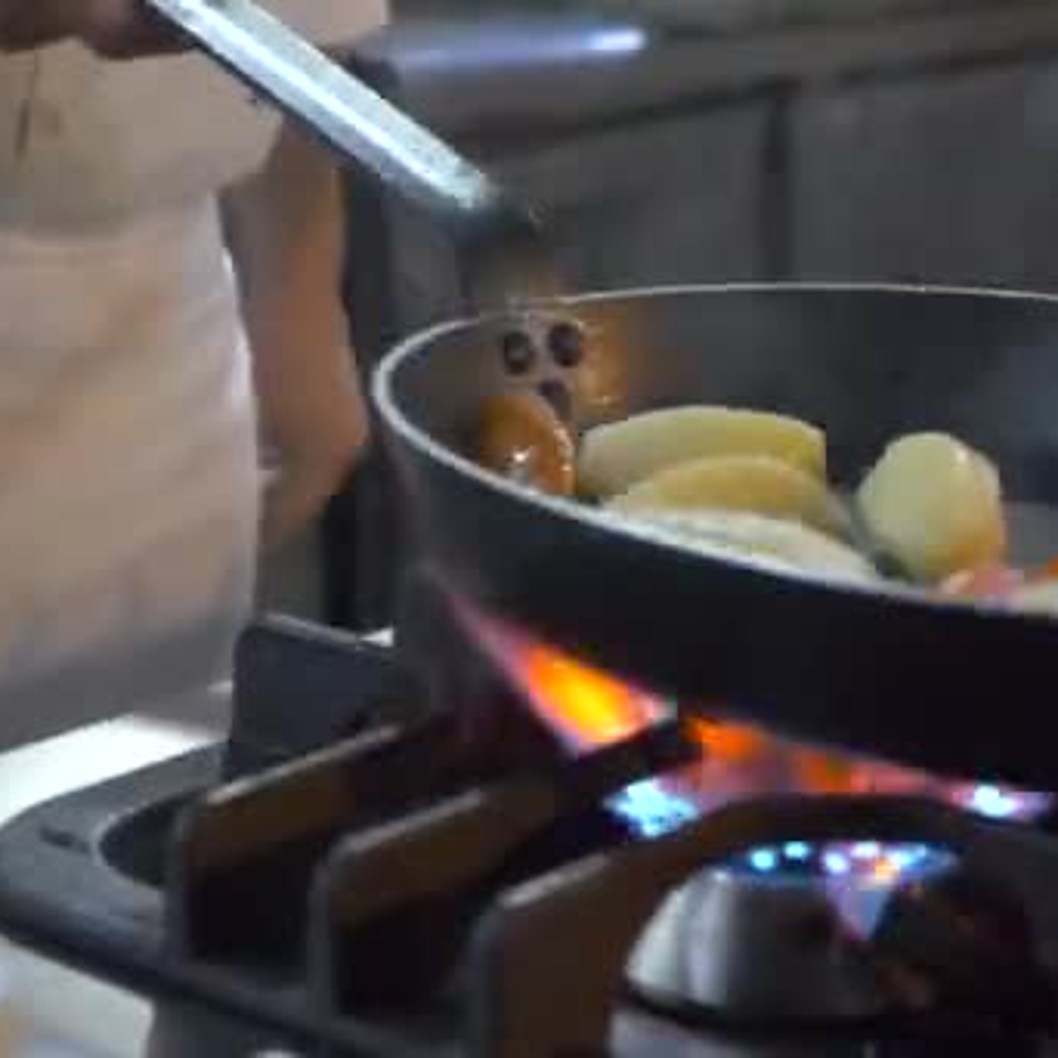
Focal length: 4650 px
The distance between the lens and the gas burner at (778, 935) is 0.87 metres.
